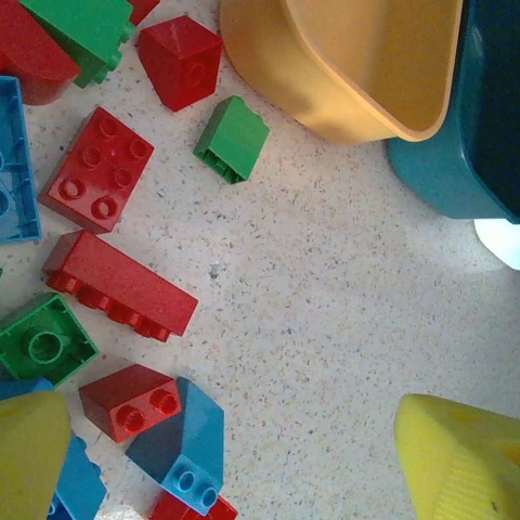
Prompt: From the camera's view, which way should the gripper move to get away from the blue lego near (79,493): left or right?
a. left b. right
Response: b

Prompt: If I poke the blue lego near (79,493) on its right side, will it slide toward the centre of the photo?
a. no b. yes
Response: a

